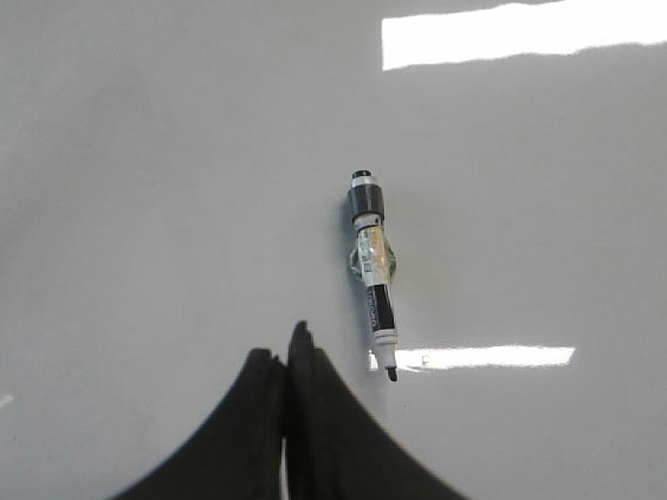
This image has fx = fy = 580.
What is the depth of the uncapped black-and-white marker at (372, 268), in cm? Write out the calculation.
True size ~ 11.2 cm
Edges: (370, 172), (374, 344)
Size in pixels = sqrt((374 - 370)**2 + (344 - 172)**2) = 172 px
Distance = focal length * true size / size in pixels = 580 * 11.2 / 172 = 37.8 cm
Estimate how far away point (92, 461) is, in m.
0.370
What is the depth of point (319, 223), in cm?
40.0
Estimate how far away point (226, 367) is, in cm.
37.9
